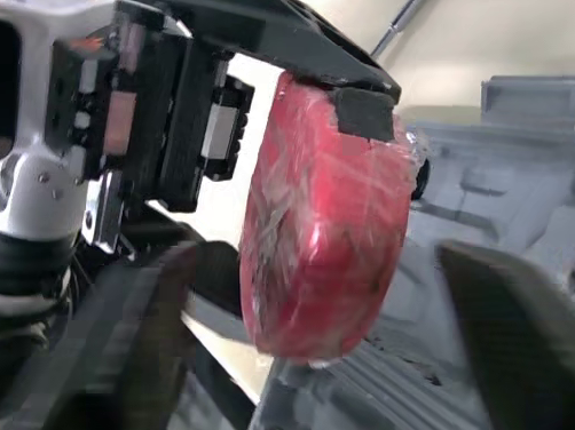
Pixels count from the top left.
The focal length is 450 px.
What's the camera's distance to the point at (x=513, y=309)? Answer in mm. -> 71
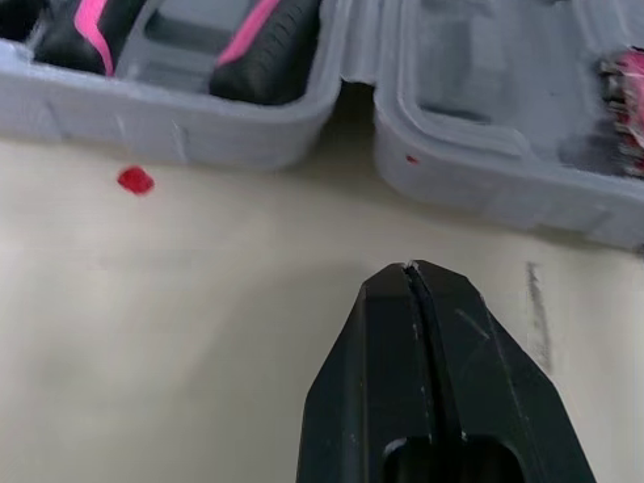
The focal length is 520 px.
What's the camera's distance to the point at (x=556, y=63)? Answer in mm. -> 134
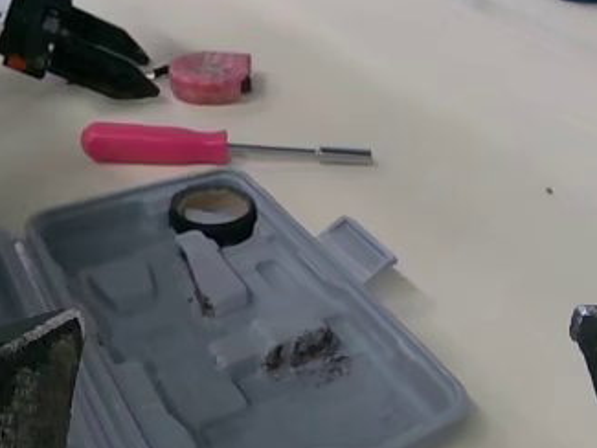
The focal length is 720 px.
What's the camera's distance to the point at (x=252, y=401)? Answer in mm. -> 271
